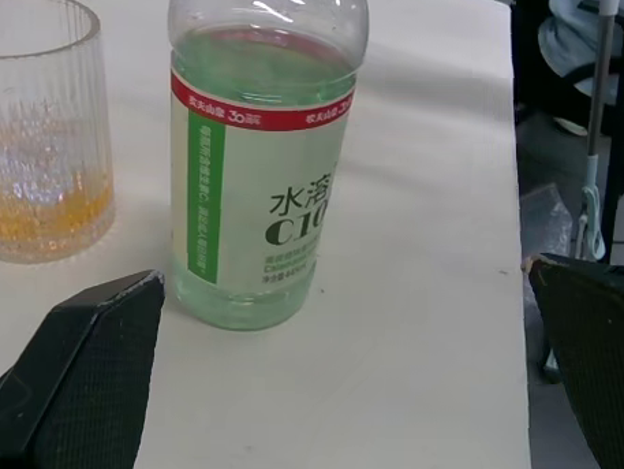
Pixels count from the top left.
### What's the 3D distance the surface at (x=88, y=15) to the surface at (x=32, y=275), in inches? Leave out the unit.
4.3

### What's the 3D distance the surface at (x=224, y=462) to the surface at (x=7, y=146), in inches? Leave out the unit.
5.3

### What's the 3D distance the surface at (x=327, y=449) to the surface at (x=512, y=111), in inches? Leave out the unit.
12.7

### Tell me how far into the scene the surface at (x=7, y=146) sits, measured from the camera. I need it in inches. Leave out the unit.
7.5

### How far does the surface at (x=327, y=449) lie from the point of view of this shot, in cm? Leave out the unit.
18.4

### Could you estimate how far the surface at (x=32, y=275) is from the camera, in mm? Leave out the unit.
222

